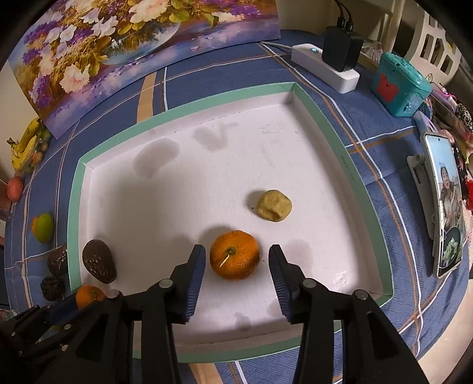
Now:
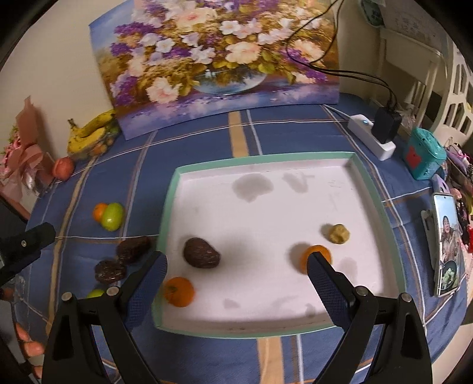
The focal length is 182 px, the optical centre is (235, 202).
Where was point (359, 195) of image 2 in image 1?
[310, 139]
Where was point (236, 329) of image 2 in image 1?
hidden
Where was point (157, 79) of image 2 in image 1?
[66, 69]
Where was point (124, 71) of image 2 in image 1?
[37, 74]
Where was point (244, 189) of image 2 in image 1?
[144, 163]
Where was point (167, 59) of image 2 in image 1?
[71, 46]
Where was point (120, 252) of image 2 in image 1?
[50, 266]
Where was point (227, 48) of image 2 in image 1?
[130, 10]
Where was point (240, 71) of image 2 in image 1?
[149, 28]
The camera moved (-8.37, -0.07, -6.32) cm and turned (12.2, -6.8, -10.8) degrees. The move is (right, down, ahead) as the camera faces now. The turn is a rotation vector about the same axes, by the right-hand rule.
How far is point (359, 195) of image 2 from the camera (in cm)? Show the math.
Same point in image 1: (310, 139)
Lens distortion: too large to triangulate
Estimated depth: about 22.6 cm
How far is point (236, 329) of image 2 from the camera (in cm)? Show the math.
Same point in image 1: hidden, so can't triangulate
Estimated depth: about 16.3 cm
